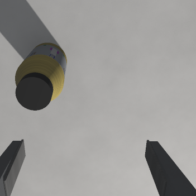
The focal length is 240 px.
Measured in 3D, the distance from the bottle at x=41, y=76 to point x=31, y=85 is 0.010 m.
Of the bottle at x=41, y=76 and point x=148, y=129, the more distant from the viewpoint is point x=148, y=129.
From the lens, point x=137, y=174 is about 0.380 m away.
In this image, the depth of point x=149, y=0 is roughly 0.280 m.
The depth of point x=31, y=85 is 0.191 m.
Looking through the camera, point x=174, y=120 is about 0.346 m away.
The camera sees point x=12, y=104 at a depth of 0.316 m.
